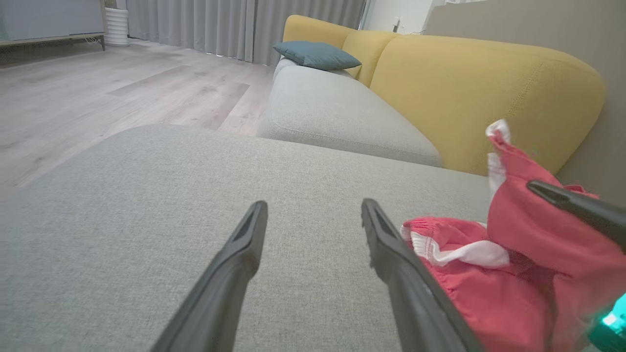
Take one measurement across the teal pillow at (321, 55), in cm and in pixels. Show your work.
Physical size ≈ 64.7 cm
Edge pixels: (273, 46), (361, 63)
Size in the image = √((361 - 273)² + (63 - 46)²) = 90 px
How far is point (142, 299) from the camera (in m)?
0.173
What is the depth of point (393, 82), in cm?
123.8
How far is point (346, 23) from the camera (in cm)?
320.2
